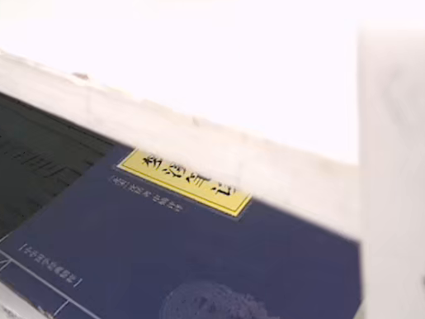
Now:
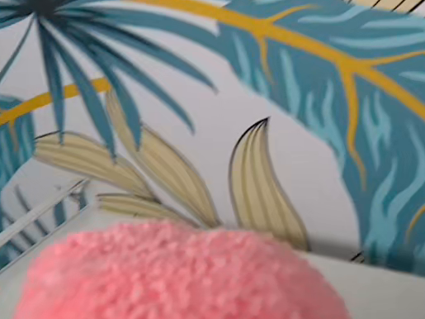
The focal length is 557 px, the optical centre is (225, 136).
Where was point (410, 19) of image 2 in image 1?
out of view
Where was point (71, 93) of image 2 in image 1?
out of view
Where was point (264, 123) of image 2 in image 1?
out of view
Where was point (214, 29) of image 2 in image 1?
out of view
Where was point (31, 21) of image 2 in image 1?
out of view
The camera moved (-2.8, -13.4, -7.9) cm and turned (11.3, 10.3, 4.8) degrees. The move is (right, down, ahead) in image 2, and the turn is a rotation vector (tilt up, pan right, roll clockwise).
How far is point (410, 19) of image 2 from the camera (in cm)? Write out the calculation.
In image 1: out of view, so can't triangulate
Depth ≈ 47.3 cm
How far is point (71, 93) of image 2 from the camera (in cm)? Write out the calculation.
In image 1: out of view, so can't triangulate
Depth ≈ 68.2 cm
